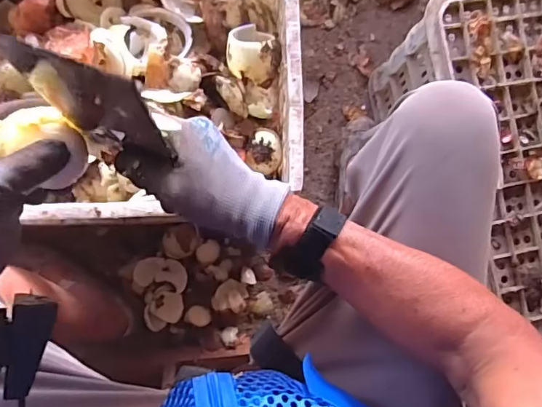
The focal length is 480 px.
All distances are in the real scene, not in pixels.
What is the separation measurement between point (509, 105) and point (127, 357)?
67.2 centimetres

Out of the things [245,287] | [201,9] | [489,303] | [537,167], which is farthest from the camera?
[245,287]

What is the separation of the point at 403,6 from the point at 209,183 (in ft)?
2.306

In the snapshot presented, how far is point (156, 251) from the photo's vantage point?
80.8 centimetres

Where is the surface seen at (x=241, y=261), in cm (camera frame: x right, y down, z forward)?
(-4.6, 9.8, 80.7)

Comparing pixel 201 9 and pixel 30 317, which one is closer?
pixel 30 317

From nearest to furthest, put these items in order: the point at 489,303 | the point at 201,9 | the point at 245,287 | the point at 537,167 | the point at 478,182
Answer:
the point at 489,303 → the point at 478,182 → the point at 537,167 → the point at 201,9 → the point at 245,287

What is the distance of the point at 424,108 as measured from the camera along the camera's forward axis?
394 mm

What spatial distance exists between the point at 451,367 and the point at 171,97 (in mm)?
443

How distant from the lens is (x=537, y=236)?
23.03 inches

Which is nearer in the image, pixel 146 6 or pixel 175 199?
pixel 175 199

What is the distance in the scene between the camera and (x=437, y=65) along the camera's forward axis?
59.7cm

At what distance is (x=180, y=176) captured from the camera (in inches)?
13.33

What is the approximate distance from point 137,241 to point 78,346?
0.182 m

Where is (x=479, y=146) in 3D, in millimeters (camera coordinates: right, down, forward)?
(178, -48, 392)

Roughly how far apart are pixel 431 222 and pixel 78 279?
0.565 metres

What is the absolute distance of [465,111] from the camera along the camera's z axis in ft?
1.282

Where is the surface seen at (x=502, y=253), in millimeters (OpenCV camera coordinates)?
(294, 63, 580)

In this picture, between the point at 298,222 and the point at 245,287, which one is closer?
the point at 298,222

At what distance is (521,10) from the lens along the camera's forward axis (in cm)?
61.2

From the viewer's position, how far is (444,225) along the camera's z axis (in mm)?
395

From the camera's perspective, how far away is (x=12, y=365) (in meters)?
0.348

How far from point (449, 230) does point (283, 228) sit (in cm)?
14.9
